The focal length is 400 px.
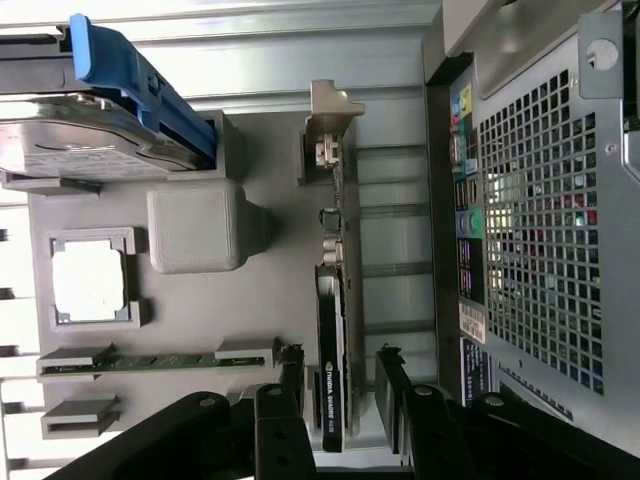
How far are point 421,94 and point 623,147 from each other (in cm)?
16.4

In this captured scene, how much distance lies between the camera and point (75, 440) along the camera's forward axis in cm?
27.2

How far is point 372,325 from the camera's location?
268 mm

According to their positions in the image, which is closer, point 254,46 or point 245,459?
point 245,459

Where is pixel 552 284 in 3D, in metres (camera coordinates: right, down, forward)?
(0.092, 0.016, 0.154)

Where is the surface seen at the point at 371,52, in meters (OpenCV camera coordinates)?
(0.035, -0.127, 0.259)

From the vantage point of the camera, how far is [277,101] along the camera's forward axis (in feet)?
0.858

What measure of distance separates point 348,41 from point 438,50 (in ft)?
0.221

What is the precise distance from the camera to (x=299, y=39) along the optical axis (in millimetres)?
259

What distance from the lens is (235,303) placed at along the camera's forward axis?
0.854 ft

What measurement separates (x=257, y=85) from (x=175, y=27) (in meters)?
0.067

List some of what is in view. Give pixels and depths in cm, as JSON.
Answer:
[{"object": "grey parts fixture", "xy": [190, 230], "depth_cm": 11.9}, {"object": "silvery bracket", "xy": [330, 125], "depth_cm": 15.7}]

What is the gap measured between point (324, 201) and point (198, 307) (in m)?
0.109

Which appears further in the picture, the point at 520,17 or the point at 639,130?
the point at 520,17

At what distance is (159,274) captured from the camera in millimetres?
258

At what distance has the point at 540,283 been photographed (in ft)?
0.525

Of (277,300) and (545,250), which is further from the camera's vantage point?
(277,300)

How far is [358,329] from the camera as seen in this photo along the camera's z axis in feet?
0.867
